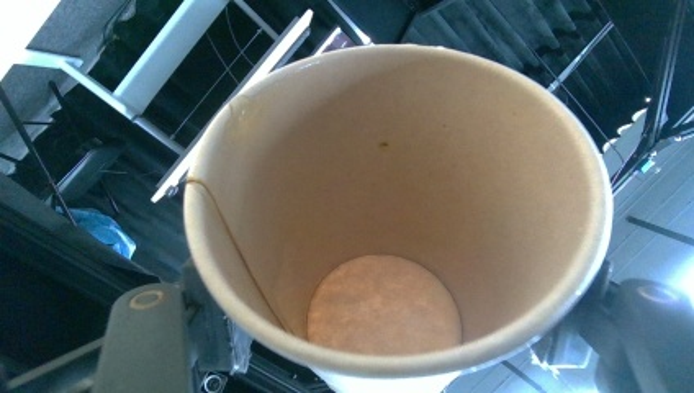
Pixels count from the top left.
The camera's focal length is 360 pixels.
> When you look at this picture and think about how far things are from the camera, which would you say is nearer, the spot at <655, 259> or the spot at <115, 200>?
spot at <115, 200>
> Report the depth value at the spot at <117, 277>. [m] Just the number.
1.17
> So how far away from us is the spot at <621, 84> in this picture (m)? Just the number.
2.21
